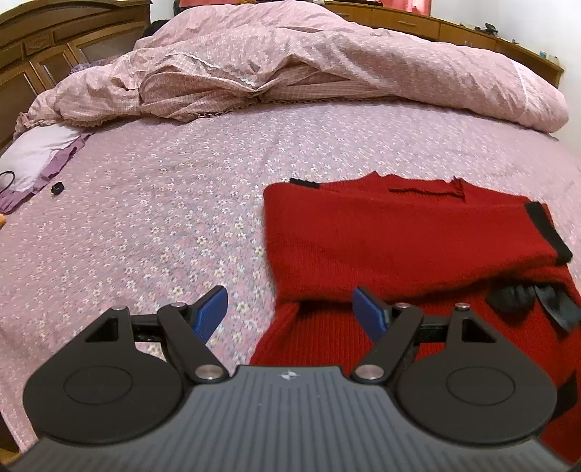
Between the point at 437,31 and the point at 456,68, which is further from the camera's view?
the point at 437,31

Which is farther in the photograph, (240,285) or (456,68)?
(456,68)

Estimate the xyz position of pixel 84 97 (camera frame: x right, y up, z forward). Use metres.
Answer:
(-0.579, 0.368, 0.531)

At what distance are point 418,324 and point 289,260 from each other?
0.16m

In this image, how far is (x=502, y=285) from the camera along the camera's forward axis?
0.732 ft

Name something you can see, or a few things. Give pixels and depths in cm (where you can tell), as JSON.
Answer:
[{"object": "red knitted sweater", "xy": [399, 240], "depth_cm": 25.6}, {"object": "wooden headboard", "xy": [44, 40]}, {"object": "floral pink bedsheet", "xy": [163, 218], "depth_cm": 33.0}, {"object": "rumpled pink duvet", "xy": [308, 69], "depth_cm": 52.8}, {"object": "lilac cloth", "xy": [32, 155]}]

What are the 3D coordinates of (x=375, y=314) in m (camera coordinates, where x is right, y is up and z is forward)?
(0.036, -0.036, 0.105)

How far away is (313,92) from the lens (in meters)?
0.57

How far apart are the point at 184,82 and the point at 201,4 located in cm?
199.8

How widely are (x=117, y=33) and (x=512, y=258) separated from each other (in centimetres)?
189.1

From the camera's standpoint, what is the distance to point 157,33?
0.84 meters

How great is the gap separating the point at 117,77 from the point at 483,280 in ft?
2.85

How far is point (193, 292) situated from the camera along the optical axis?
25.1cm

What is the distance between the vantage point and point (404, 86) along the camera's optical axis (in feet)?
1.82

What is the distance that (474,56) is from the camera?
546 millimetres

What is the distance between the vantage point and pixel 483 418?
0.04m

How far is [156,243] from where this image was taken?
0.30m
